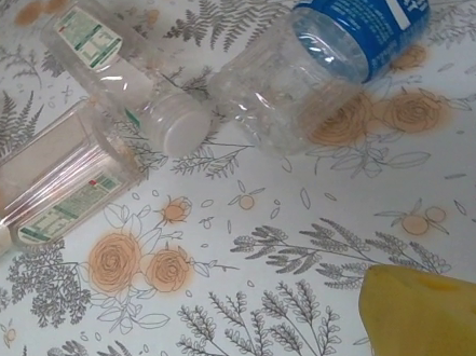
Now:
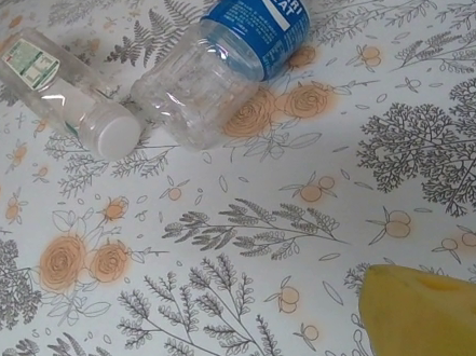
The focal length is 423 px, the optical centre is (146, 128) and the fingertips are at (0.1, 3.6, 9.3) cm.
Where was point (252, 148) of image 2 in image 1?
[341, 161]
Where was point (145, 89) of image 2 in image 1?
[227, 84]
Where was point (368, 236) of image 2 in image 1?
out of view
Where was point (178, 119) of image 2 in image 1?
[263, 122]
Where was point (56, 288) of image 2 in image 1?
[107, 290]
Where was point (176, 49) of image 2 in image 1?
[261, 37]
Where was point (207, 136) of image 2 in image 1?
[292, 143]
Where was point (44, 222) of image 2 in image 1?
[94, 214]
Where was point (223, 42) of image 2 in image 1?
[326, 37]
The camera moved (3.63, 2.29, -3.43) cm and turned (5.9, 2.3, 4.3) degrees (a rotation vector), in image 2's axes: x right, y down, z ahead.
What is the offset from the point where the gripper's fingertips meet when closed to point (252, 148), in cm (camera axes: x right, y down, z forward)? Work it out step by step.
Same point in image 1: (341, 161)
Lens distortion: small
Without the rotation = (341, 161) rotated by (-5.9, -2.3, -4.3) degrees = (326, 190)
Parallax in x = 326 − 252 = 74 px
Pixels from centre = 326 − 146 = 180 px
Depth = (focal length × move right − pixels from centre × move ahead) ÷ parallax = (423 × 3.63 − 180 × (-3.43)) ÷ 74 = (1535.49 − (-617.4)) ÷ 74 = 2152.89 ÷ 74 = 29.1 cm
Right of the camera = (x − centre x) × depth ÷ focal length = (252 − 146) × 29.1 ÷ 423 = 7.3 cm
Down from the camera = (y − centre y) × depth ÷ focal length = (148 − 128) × 29.1 ÷ 423 = 1.4 cm
Offset = (right, down, depth) − fingertips = (7.3, 1.4, 29.1) − (0.1, 3.6, 9.3) = (7.2, -2.2, 19.8) cm
Is that point where the fingertips would close? no
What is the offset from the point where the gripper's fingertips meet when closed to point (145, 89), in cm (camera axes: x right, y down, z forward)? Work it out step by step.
Same point in image 1: (227, 84)
Lens distortion: small
Without the rotation = (227, 84) rotated by (-5.9, -2.3, -4.3) degrees = (207, 123)
Parallax in x = 207 − 145 = 62 px
Pixels from centre = 207 − 146 = 61 px
Depth = (focal length × move right − pixels from centre × move ahead) ÷ parallax = (423 × 3.63 − 61 × (-3.43)) ÷ 62 = (1535.49 − (-209.23)) ÷ 62 = 1744.72 ÷ 62 = 28.1 cm
Right of the camera = (x − centre x) × depth ÷ focal length = (145 − 146) × 28.1 ÷ 423 = -0.1 cm
Down from the camera = (y − centre y) × depth ÷ focal length = (89 − 128) × 28.1 ÷ 423 = -2.6 cm
Offset = (right, down, depth) − fingertips = (-0.1, -2.6, 28.1) − (0.1, 3.6, 9.3) = (-0.2, -6.2, 18.8) cm
Is that point where the fingertips would close? no
